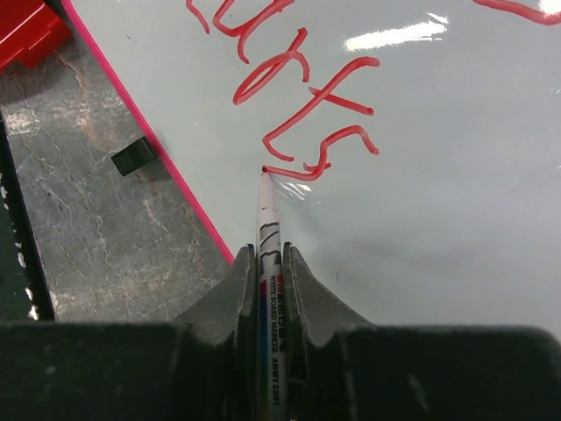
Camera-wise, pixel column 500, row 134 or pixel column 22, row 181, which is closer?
Pixel column 500, row 134.
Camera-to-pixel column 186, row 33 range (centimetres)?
17.5 centimetres.
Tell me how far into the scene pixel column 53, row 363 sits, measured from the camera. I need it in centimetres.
3.2 centimetres.
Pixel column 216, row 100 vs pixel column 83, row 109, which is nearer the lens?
Pixel column 216, row 100.
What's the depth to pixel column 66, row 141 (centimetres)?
22.5 centimetres.
